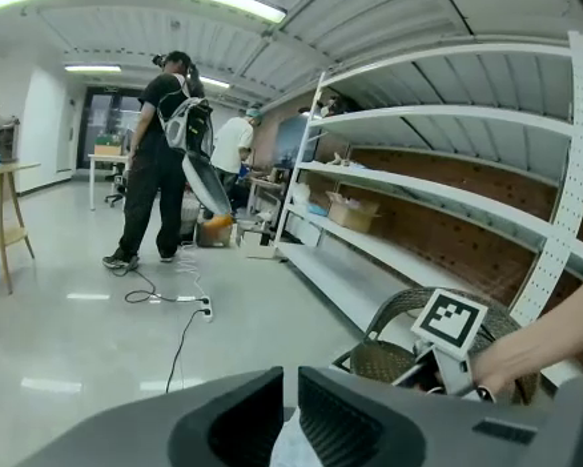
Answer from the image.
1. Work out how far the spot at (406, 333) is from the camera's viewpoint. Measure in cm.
roughly 106.2 cm
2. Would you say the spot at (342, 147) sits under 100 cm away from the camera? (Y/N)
N
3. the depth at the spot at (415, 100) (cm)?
roughly 148.3 cm
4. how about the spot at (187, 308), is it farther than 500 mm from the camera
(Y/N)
Y
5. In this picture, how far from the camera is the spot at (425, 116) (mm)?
roughly 969 mm
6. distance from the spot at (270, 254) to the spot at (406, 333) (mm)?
roughly 1504 mm
